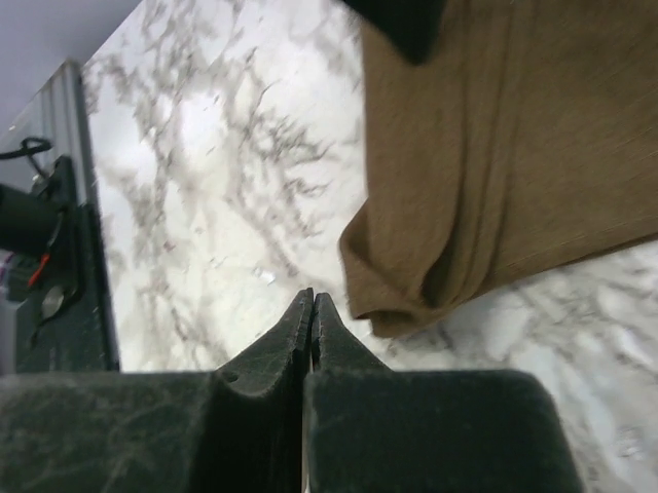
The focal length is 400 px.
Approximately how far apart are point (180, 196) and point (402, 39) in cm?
22.0

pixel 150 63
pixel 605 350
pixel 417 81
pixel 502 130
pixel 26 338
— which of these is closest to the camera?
pixel 605 350

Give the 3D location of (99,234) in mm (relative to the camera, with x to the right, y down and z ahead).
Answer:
(-229, -15, 392)

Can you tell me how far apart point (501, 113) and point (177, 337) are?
0.26 metres

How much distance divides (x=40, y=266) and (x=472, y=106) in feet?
1.42

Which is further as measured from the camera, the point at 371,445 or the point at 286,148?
the point at 286,148

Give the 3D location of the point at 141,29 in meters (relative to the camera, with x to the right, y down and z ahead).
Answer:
(-0.228, -0.264, 0.476)

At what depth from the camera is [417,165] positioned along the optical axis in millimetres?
218

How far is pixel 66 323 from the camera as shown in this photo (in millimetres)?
372

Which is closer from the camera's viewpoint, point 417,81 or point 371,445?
point 371,445

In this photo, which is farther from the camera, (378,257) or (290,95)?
(290,95)

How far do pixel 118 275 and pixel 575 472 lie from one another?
0.38m

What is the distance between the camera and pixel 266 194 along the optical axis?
291 millimetres

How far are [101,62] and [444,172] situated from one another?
19.81 inches

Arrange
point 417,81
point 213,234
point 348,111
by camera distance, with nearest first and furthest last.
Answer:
point 417,81
point 348,111
point 213,234

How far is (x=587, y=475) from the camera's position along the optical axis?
157 millimetres

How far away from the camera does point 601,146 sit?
0.595ft

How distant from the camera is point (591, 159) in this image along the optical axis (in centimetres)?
18.2

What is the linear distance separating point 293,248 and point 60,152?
39.9 centimetres

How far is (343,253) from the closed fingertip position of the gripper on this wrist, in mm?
70

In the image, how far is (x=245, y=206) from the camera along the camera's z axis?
298 millimetres

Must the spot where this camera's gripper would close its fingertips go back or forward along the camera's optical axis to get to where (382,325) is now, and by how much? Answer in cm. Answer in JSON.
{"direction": "forward", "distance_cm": 5.5}

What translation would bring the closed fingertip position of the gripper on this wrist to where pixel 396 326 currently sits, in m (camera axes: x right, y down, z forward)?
(0.038, 0.019, 0.052)

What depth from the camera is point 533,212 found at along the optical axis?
0.19m

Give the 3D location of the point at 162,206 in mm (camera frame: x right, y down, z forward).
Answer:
(-148, -37, 350)

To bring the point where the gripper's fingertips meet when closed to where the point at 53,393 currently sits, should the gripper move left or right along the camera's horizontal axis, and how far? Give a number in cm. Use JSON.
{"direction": "left", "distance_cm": 1.7}

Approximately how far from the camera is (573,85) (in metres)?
0.19
